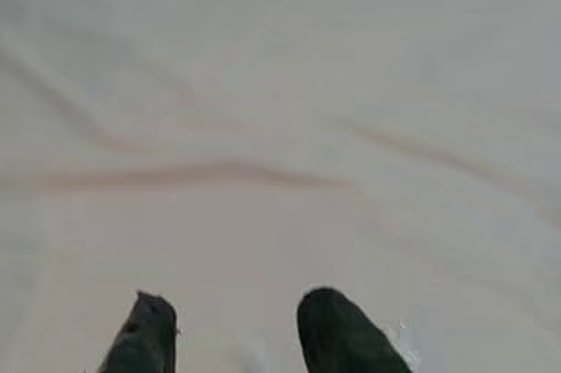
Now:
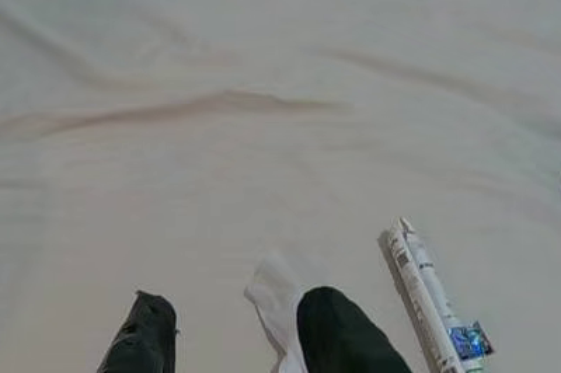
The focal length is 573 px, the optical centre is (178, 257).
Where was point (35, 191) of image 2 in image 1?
[27, 251]
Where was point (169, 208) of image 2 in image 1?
[160, 280]
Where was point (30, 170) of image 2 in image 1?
[25, 228]
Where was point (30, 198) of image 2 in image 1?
[21, 258]
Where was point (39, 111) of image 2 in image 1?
[42, 167]
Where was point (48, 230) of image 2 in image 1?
[35, 294]
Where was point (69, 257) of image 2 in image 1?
[52, 324]
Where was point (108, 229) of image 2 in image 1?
[96, 297]
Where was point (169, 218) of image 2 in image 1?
[158, 290]
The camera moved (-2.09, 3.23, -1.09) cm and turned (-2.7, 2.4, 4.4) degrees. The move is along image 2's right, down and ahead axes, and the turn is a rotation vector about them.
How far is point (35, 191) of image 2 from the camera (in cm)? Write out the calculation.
Same point in image 1: (27, 251)
Lens distortion: small
Corrected for the turn = (27, 251) rotated by (2.7, -2.4, -4.4) degrees = (0, 236)
Disparity in y = 236 - 191 = 45 px
Pixels from centre = 236 - 257 = -21 px
Depth = (focal length * move down - pixels from centre * move ahead) / disparity = (573 * 3.23 - (-21) * (-1.09)) / 45 = (1850.79 - 22.89) / 45 = 1827.9 / 45 = 40.6 cm
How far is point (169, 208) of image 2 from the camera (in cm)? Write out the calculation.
Same point in image 1: (160, 280)
Lens distortion: small
Corrected for the turn = (160, 280) rotated by (2.7, -2.4, -4.4) degrees = (137, 255)
Disparity in y = 255 - 208 = 47 px
Pixels from centre = 255 - 257 = -2 px
Depth = (focal length * move down - pixels from centre * move ahead) / disparity = (573 * 3.23 - (-2) * (-1.09)) / 47 = (1850.79 - 2.18) / 47 = 1848.61 / 47 = 39.3 cm
